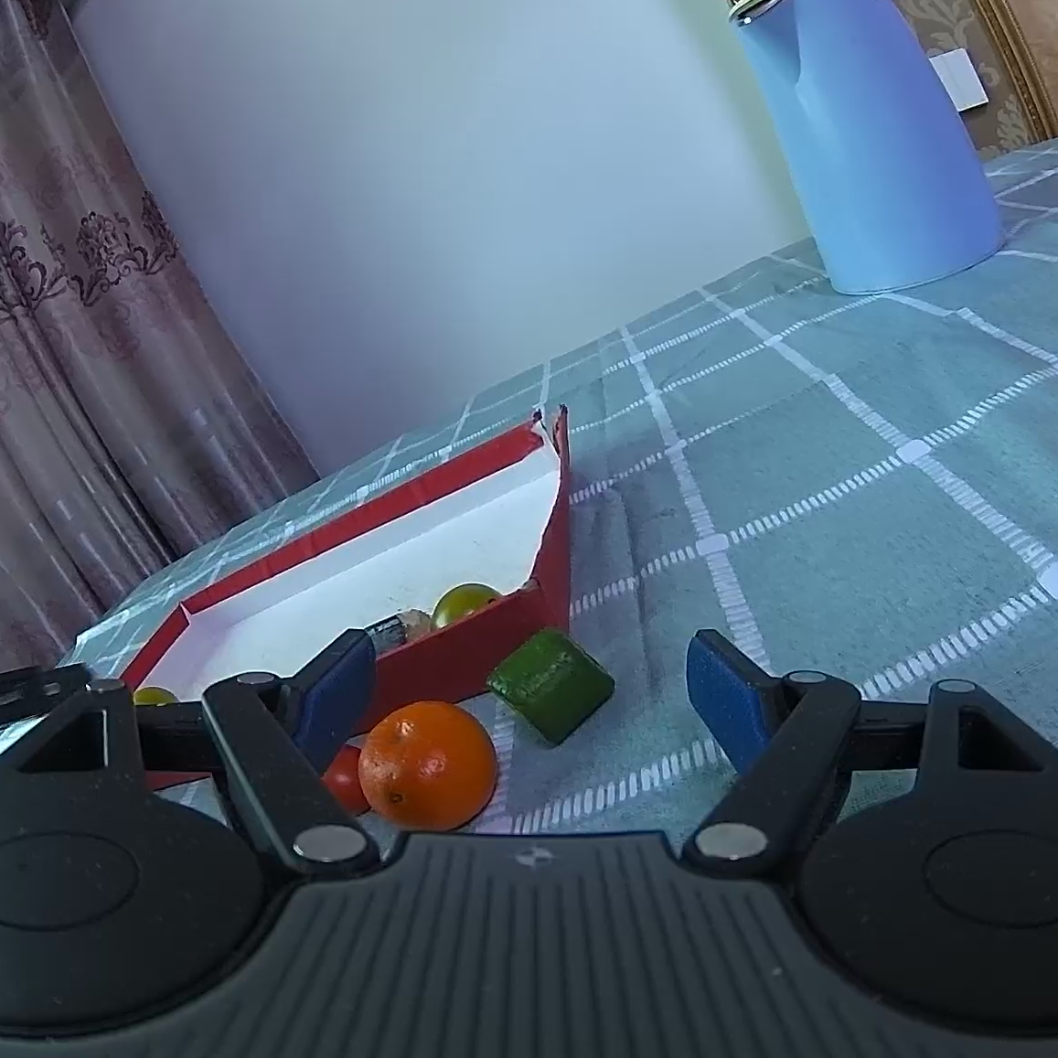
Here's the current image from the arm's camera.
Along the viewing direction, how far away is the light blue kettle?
About 0.374 meters.

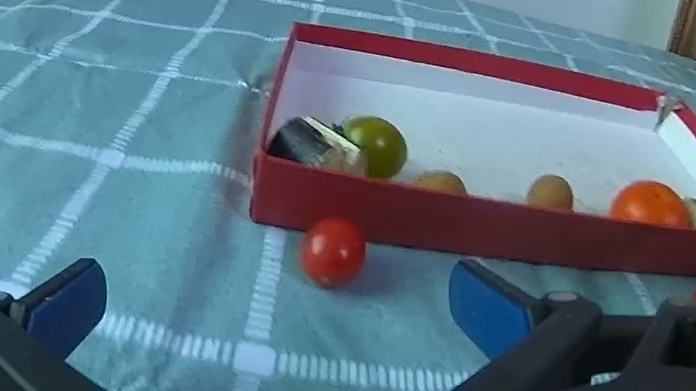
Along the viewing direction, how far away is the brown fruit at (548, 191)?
About 0.248 meters.

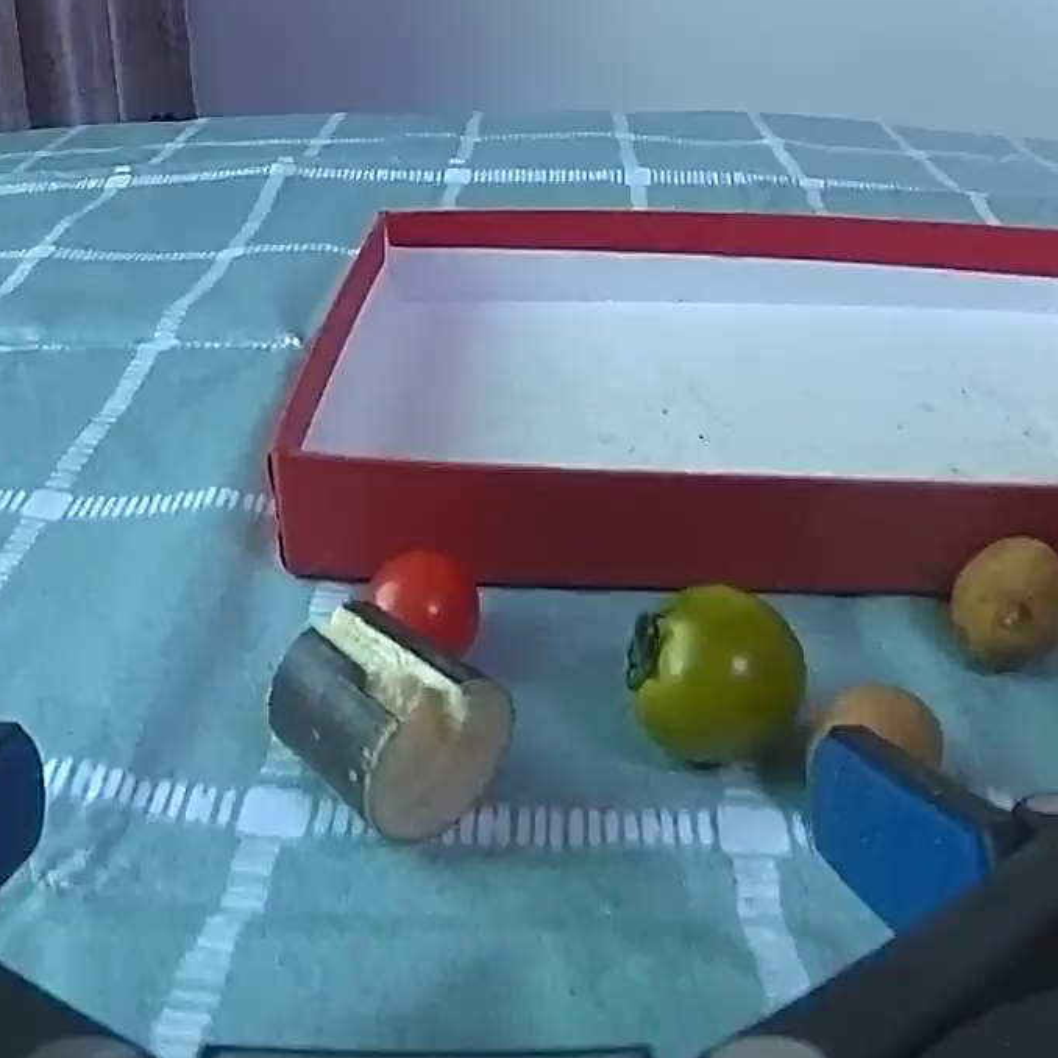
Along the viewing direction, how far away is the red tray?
About 0.357 meters.

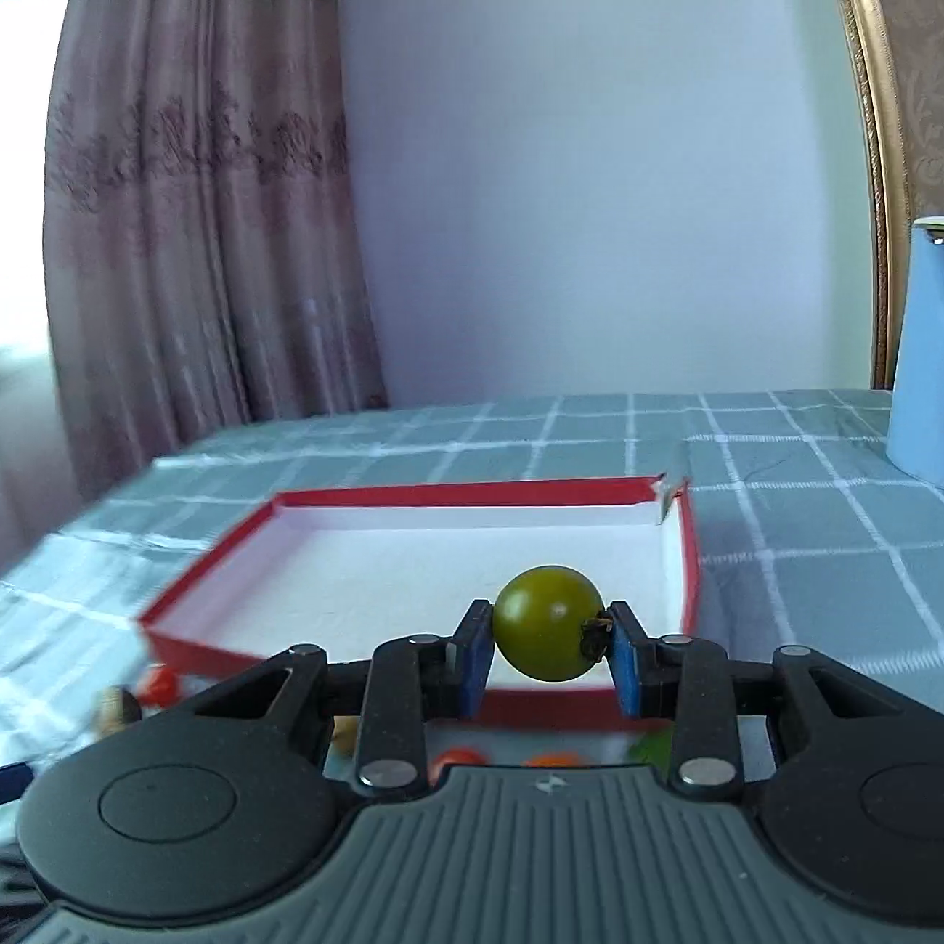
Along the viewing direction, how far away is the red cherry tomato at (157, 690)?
About 0.227 meters.

